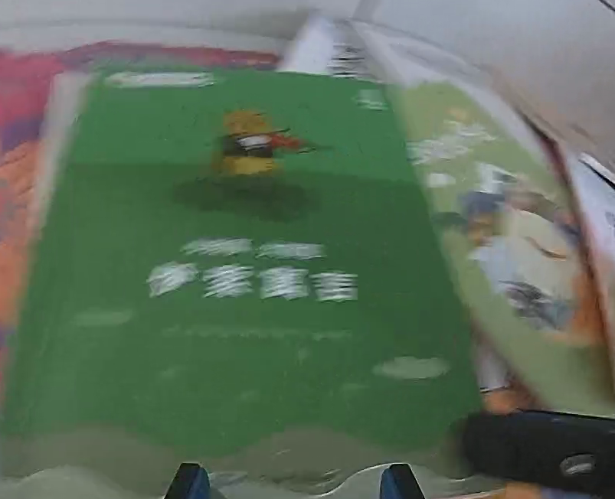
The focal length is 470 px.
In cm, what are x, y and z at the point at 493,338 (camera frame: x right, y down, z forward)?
(8.2, 3.6, 19.2)

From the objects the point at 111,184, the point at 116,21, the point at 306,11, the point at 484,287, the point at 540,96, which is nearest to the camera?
the point at 111,184

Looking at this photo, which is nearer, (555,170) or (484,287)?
(484,287)

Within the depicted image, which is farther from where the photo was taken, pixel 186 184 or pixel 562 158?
pixel 562 158

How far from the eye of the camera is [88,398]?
123 millimetres

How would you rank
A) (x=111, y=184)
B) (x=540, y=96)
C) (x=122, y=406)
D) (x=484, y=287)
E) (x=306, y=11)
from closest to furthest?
1. (x=122, y=406)
2. (x=111, y=184)
3. (x=484, y=287)
4. (x=306, y=11)
5. (x=540, y=96)

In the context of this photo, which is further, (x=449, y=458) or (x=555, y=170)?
(x=555, y=170)

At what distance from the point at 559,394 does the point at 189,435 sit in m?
0.162

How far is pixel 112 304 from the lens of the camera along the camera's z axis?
14.5 cm

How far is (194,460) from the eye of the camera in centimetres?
12.0

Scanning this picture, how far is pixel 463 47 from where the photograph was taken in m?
0.436

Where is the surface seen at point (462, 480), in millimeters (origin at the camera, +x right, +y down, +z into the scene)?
(52, 73, 134)

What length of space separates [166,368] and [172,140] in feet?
0.369

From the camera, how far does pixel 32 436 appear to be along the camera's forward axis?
111mm

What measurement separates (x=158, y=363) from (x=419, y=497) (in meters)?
0.086

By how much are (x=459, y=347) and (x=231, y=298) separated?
3.39 inches

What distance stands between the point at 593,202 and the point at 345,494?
11.23 inches

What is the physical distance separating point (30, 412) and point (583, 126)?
0.642m

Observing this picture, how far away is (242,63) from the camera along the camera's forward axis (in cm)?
32.5

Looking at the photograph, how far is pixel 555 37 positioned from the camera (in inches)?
16.82

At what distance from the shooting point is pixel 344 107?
247mm

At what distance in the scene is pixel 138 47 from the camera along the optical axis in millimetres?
309

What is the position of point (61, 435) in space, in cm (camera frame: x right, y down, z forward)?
(-7.1, 5.0, 11.4)
